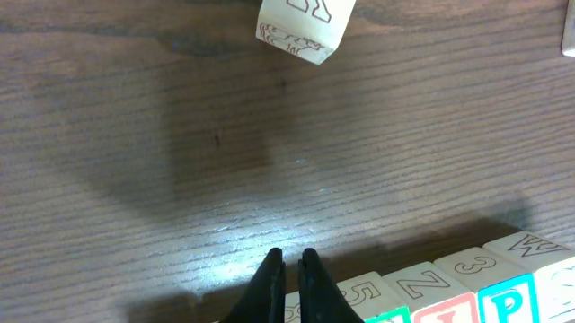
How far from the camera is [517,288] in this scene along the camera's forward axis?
0.127 m

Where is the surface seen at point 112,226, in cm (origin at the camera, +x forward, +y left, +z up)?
(12.6, 7.7, -2.8)

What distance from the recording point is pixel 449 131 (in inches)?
5.78

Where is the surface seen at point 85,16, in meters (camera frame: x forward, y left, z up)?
(0.116, 0.082, 0.059)

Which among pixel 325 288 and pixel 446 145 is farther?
pixel 446 145

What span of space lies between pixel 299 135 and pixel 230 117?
3.2 cm

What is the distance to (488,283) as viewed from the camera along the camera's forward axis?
0.415 feet

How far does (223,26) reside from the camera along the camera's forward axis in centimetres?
12.5

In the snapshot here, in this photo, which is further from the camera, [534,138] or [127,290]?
[534,138]

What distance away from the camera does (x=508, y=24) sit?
146mm

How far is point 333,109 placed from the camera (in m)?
0.136

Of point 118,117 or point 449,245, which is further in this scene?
point 449,245

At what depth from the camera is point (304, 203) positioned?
13.8 cm

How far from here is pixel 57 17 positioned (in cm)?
11.5

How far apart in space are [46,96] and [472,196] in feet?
0.665

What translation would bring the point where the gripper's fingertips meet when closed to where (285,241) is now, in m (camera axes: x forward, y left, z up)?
(0.043, 0.001, -0.004)

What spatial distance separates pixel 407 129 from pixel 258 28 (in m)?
0.084

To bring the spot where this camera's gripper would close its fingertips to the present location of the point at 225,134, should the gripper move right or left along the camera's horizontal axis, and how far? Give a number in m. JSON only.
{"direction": "left", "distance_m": 0.028}

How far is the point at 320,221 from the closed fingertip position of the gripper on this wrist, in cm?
4.8

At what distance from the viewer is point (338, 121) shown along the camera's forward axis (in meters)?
0.137

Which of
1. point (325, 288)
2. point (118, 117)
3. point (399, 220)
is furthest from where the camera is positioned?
point (399, 220)

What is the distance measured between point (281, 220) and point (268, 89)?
61 mm

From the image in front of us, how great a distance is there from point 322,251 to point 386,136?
0.210 feet

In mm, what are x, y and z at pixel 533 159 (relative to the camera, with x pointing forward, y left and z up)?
(156, -132, 1)

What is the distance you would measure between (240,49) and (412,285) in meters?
0.133

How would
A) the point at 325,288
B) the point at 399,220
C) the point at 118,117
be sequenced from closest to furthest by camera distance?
the point at 325,288
the point at 118,117
the point at 399,220

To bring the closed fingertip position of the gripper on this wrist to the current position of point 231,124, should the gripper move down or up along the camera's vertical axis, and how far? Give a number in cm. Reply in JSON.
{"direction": "up", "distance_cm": 5.0}
